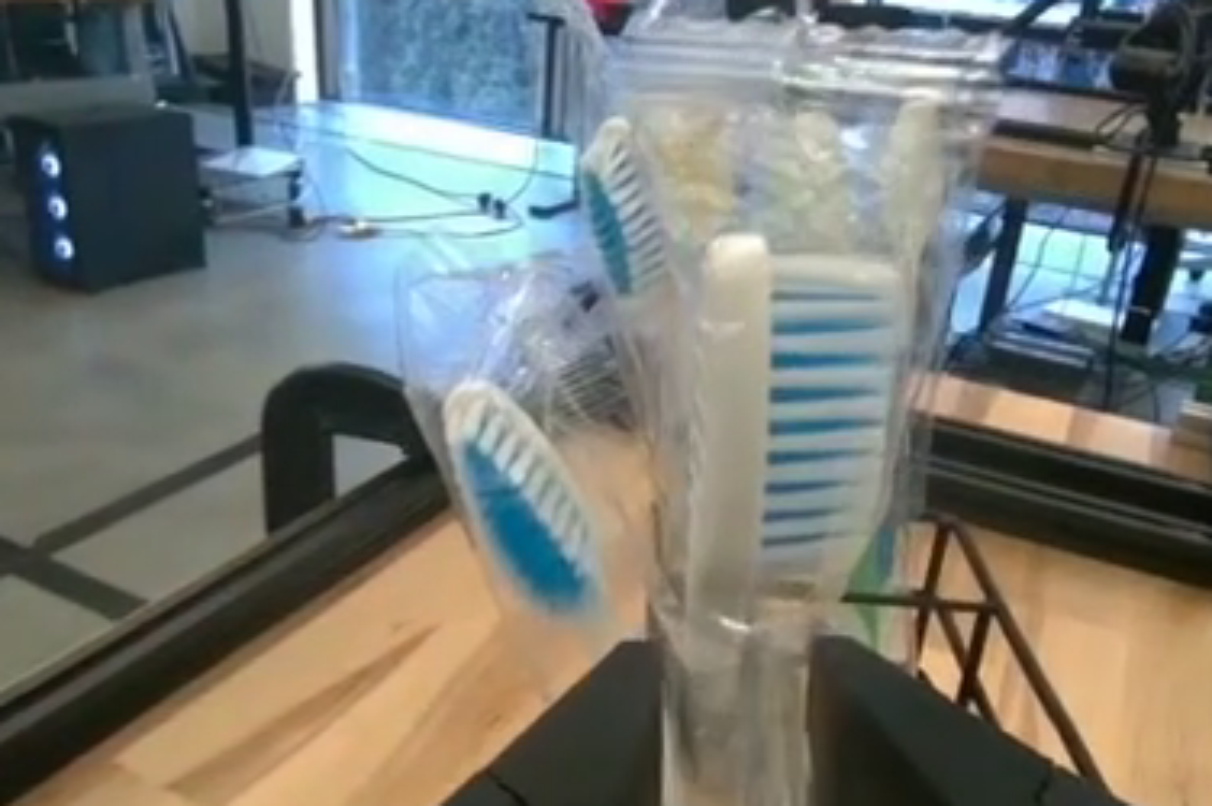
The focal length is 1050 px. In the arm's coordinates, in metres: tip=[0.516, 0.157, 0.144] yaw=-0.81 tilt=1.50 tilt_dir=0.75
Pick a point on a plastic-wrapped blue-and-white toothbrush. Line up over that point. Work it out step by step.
Plastic-wrapped blue-and-white toothbrush: pixel (778, 436)
Where the gripper would land: (744, 678)
Gap right in the picture ≈ 0.000 m
Gap up in the picture ≈ 0.000 m
Picture right, in the arm's axes = (cos(yaw), sin(yaw)) = (cos(-0.81), sin(-0.81)) = (0.689, -0.724)
Picture up, in the arm's axes = (-sin(yaw), cos(yaw)) = (0.724, 0.689)
Move = gap right × picture right + gap up × picture up = 0.000 × (0.689, -0.724) + 0.000 × (0.724, 0.689) = (0.000, 0.000) m
Goal = tip + move = (0.516, 0.157) + (0.000, 0.000) = (0.516, 0.157) m
Length of the move = √(0.000² + 0.000²) = 0.000 m
Lined up before the move (within 0.02 m)? 0.000 < 0.02, so yes
